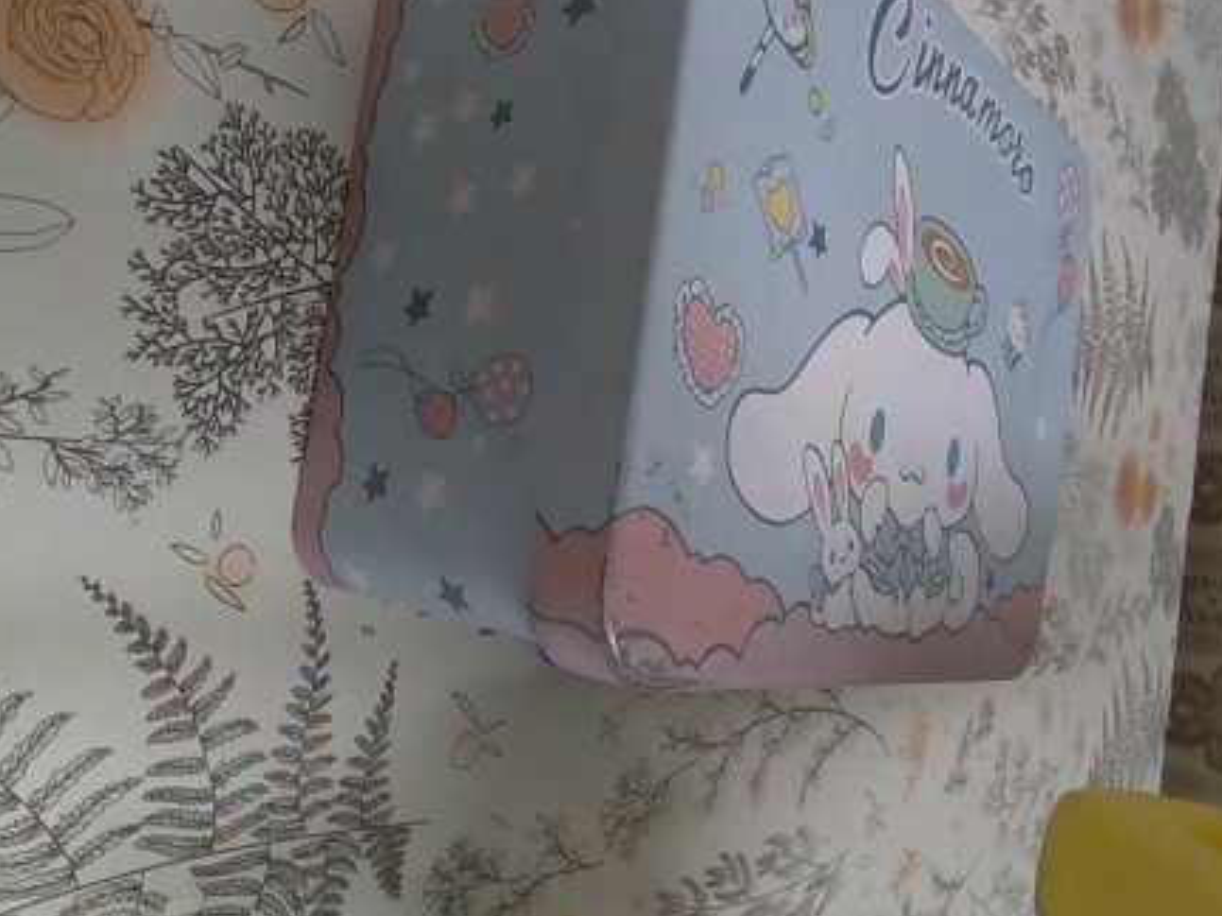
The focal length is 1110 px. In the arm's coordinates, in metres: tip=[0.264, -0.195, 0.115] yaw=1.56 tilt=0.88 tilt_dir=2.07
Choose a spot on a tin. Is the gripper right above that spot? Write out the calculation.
Tin: at (696, 273)
Going straight down, the gripper lands at: (2, 649)
Error right in the picture ≈ 0.067 m
Error up in the picture ≈ 0.053 m
Picture right, in the arm's axes = (cos(yaw), sin(yaw)) = (cos(1.56), sin(1.56)) = (0.011, 1.000)
Picture up, in the arm's axes = (-sin(yaw), cos(yaw)) = (-1.000, 0.011)
Move = error right × picture right + error up × picture up = 0.067 × (0.011, 1.000) + 0.053 × (-1.000, 0.011) = (-0.052, 0.068) m
New position = tip + move = (0.264, -0.195) + (-0.052, 0.068) = (0.212, -0.127) m
Length of the move = √((-0.052)² + 0.068²) = 0.086 m
Lined up (within 0.02 m)? 0.086 ≥ 0.02, so no
